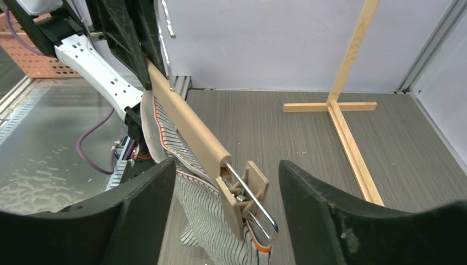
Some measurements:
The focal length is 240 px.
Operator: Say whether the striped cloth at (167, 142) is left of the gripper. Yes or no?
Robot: Yes
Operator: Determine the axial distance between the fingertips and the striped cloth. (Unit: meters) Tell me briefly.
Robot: 0.061 m ahead.
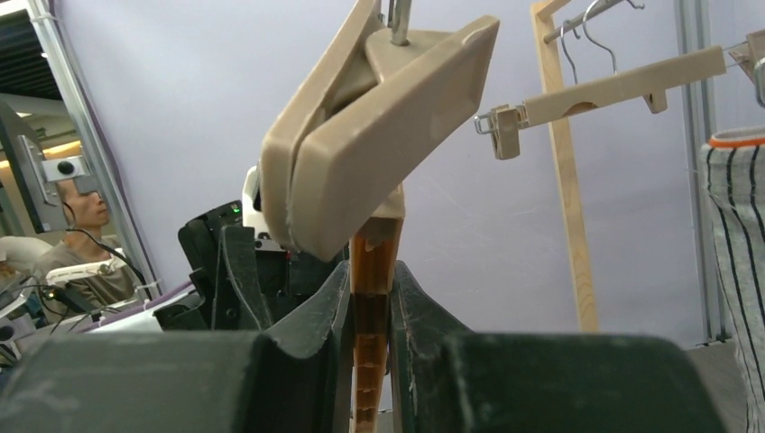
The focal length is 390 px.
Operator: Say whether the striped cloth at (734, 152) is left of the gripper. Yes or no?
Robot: No
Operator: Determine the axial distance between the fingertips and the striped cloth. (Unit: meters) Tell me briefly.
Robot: 0.031 m ahead.
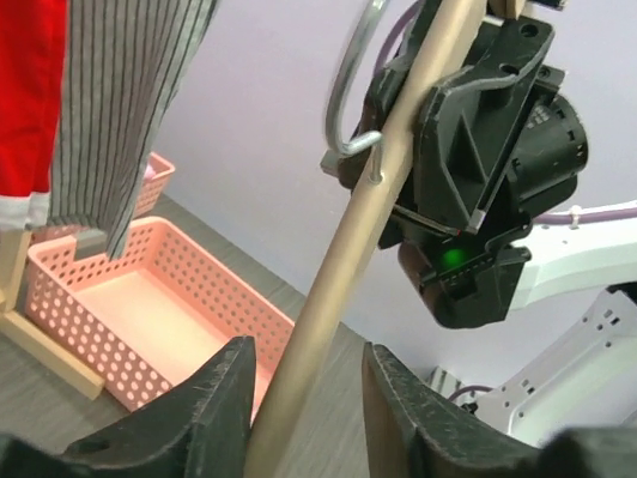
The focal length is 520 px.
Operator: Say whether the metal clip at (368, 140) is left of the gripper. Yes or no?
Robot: No
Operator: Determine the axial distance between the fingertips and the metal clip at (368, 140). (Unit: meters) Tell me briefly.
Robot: 0.061 m ahead.
